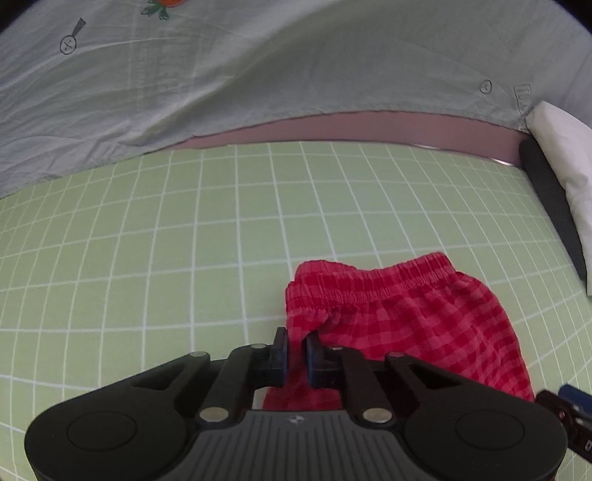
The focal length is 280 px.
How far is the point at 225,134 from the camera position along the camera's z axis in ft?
0.931

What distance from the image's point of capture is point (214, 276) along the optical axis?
0.660 ft

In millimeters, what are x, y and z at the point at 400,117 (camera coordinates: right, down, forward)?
(140, -204, 309)

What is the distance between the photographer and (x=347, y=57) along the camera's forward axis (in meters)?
0.242

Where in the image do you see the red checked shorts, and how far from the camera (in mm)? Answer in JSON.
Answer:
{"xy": [399, 325], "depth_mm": 177}

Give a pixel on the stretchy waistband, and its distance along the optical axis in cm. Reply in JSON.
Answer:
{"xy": [373, 285], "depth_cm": 18.4}

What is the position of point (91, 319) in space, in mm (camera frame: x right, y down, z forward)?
(-158, 38, 171)

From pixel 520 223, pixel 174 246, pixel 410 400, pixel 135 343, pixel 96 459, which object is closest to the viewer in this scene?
pixel 96 459

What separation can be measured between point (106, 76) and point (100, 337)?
269mm

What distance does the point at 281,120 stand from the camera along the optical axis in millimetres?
289

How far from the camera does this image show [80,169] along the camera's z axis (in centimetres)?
25.7

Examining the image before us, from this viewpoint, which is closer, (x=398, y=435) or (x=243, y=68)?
(x=398, y=435)

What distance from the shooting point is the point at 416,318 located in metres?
0.173

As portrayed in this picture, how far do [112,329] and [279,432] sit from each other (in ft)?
0.576

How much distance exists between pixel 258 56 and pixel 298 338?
268 mm

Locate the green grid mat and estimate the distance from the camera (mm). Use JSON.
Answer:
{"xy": [148, 240], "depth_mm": 213}

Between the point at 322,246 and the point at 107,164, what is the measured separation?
0.914ft

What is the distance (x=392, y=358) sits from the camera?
0.299 ft

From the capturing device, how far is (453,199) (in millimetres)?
280

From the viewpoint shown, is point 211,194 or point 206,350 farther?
point 211,194
